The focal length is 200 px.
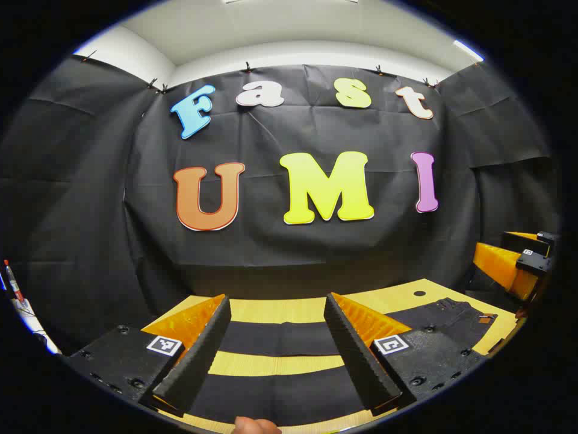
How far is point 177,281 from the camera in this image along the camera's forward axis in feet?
2.364

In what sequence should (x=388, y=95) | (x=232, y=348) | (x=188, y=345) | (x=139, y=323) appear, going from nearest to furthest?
(x=188, y=345)
(x=232, y=348)
(x=139, y=323)
(x=388, y=95)

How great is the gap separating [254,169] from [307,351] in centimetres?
69.6

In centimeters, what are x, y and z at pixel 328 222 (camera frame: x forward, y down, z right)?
(70.0, 2.4, 14.6)

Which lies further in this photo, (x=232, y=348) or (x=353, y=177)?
(x=353, y=177)

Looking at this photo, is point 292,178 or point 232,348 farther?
point 292,178

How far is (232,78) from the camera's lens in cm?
77.4

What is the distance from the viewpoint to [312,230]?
2.272 ft

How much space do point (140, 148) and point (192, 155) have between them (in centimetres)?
30.9

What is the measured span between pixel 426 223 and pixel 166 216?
112.7cm

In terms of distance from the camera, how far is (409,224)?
2.319ft

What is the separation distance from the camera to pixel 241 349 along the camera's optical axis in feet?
1.190

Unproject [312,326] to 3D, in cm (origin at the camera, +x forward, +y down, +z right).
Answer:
(46.7, 35.4, 6.9)

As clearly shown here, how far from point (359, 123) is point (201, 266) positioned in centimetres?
96.2

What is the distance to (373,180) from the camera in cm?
71.6

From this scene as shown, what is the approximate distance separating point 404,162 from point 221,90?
0.978m

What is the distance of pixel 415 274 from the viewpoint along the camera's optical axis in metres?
0.718

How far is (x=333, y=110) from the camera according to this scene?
2.428 feet

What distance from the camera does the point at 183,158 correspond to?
0.718 meters

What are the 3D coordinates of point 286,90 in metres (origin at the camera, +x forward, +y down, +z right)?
(0.760, -0.705, -0.003)

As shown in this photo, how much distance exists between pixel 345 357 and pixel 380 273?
737mm

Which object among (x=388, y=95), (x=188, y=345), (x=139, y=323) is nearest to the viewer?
(x=188, y=345)

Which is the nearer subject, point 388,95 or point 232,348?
point 232,348
